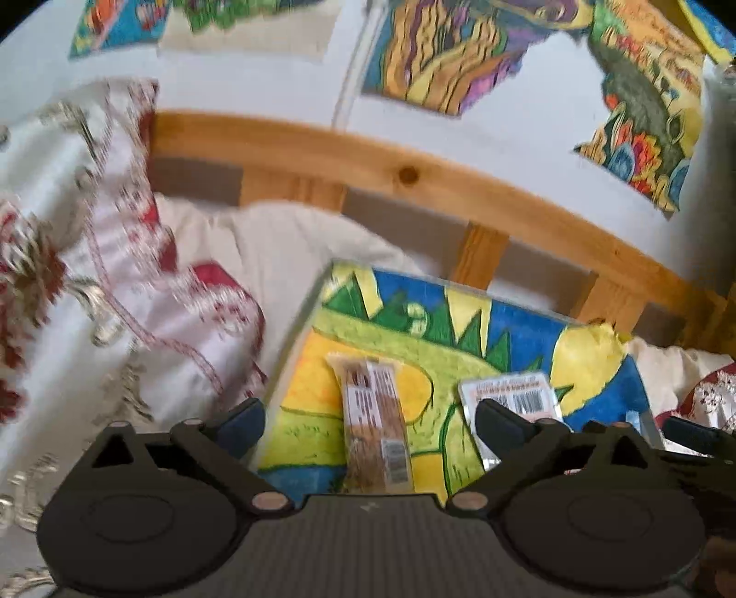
- What's the length of the vector from the colourful painted board near (506, 331) to the flat pink snack packet near (520, 393), in m? Number only.
= 0.085
- Please give distance of the wooden slatted headboard near (414, 175) from the long brown snack bar near (375, 428). In m, please. Number only.
= 0.261
- Which is farther away in this picture, point (435, 273) or the long brown snack bar near (375, 428)?
= point (435, 273)
- Checking: how far is point (230, 135) from point (612, 77), in m? Number only.
= 0.521
- Would you say the flat pink snack packet near (520, 393) is behind the colourful painted board near (506, 331), depth-wise, from the camera's view?
= no
